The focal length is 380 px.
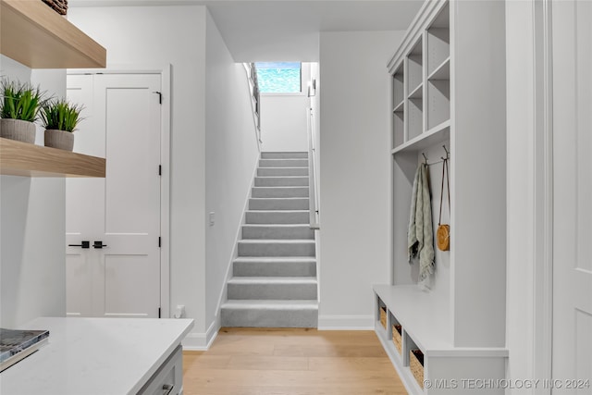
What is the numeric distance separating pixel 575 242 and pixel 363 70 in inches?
100.0

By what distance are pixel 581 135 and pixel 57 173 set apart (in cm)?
183

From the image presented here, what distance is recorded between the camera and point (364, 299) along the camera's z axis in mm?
3492

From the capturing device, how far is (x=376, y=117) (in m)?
3.54

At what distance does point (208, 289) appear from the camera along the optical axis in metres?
3.12

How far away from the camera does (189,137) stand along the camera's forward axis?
3.04 m

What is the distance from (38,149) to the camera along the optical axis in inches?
42.3

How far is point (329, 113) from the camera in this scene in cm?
353

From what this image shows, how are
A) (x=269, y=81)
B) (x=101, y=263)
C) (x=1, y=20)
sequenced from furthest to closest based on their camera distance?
(x=269, y=81) → (x=101, y=263) → (x=1, y=20)

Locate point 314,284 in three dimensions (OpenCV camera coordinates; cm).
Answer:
(19, 85, 373)

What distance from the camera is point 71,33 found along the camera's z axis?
4.03 feet

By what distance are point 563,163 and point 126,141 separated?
286 cm

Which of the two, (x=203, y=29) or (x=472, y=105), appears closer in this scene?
(x=472, y=105)

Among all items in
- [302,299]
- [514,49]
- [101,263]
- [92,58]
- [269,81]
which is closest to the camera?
[92,58]

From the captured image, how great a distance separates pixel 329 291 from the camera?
3.49 meters

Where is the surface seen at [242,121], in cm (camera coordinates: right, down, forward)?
(-68, -98, 489)

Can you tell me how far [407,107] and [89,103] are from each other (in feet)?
8.22

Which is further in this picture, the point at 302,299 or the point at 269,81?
the point at 269,81

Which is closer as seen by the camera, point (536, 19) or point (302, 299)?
point (536, 19)

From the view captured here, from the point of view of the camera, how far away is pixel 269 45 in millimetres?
3865

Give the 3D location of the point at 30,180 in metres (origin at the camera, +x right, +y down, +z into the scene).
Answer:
(-0.96, -0.06, 1.38)

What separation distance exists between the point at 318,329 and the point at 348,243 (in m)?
0.82

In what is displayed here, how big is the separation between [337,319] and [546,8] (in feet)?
9.06
